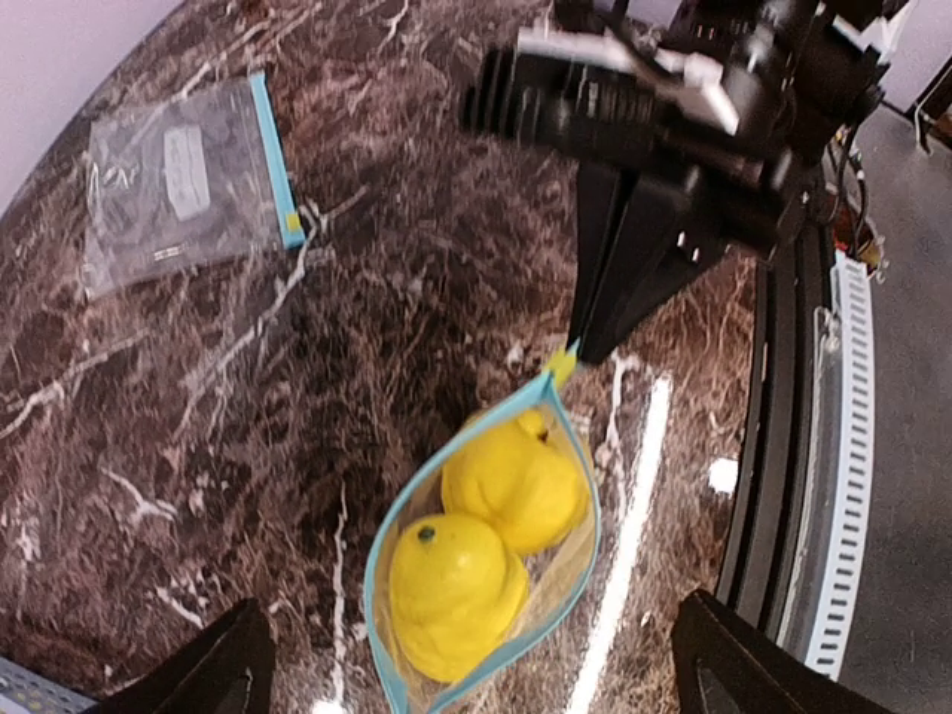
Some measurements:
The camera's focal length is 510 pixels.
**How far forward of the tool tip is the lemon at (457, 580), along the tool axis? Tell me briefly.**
About 2.8 inches, forward only.

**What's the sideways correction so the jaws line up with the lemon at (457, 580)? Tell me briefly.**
Around 0.2 inches to the left.

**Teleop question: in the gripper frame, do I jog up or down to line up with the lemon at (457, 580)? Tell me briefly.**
Shift down.

